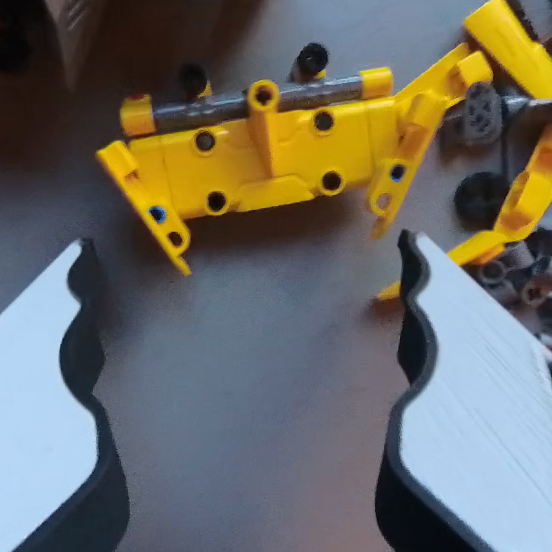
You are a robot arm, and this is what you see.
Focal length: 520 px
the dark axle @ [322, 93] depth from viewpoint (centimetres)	15
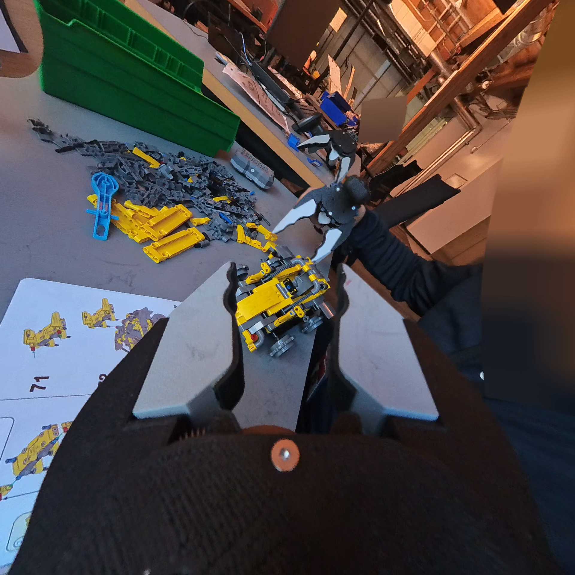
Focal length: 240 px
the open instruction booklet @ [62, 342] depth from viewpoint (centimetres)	19
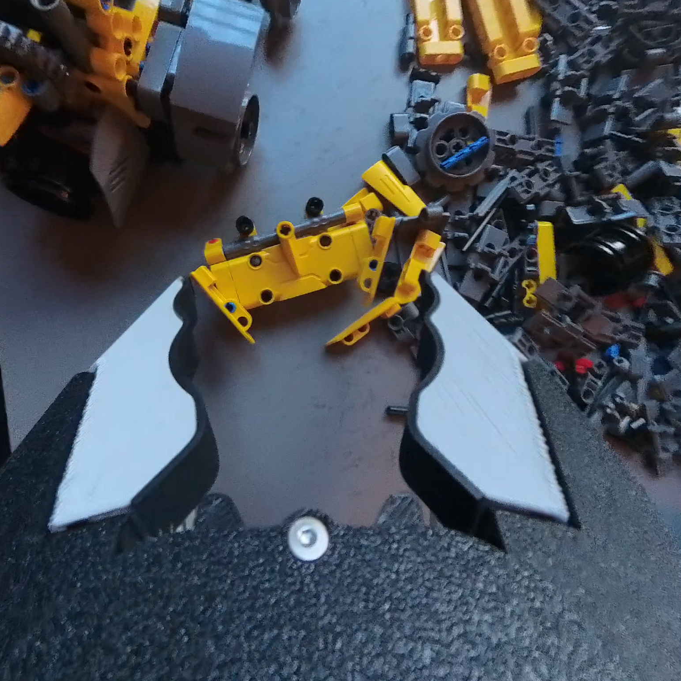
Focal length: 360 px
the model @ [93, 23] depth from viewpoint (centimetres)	10
